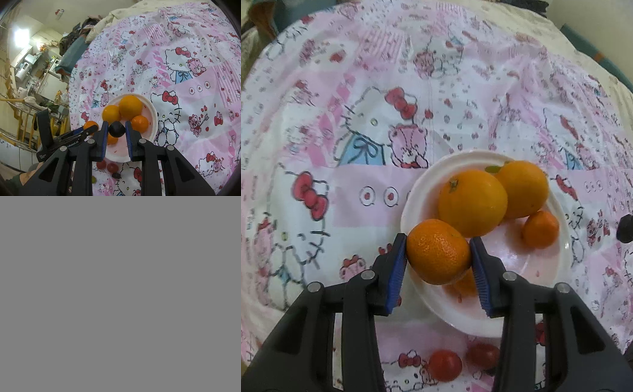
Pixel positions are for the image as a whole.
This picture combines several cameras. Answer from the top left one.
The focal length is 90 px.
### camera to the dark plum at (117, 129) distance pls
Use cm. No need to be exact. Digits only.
11

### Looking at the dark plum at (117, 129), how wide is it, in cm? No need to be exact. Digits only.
2

